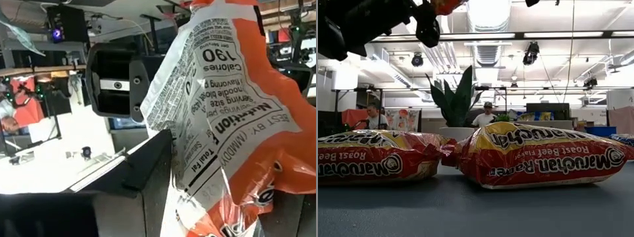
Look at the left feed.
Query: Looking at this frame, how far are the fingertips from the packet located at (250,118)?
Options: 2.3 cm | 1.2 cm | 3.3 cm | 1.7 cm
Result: 3.3 cm
